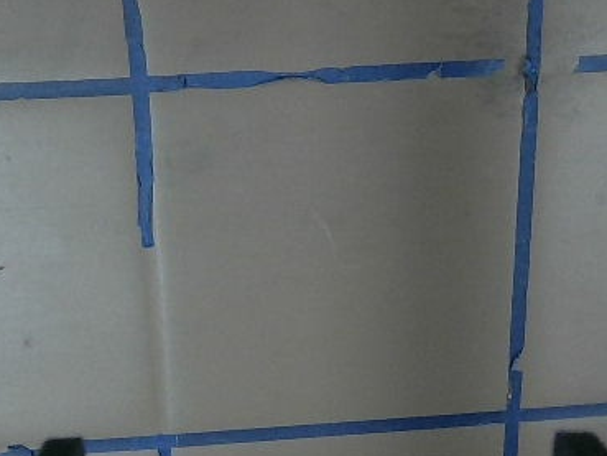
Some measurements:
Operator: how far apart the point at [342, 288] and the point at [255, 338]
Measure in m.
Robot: 0.065
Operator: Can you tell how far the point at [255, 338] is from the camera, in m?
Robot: 0.499
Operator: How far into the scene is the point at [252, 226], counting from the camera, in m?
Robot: 0.475
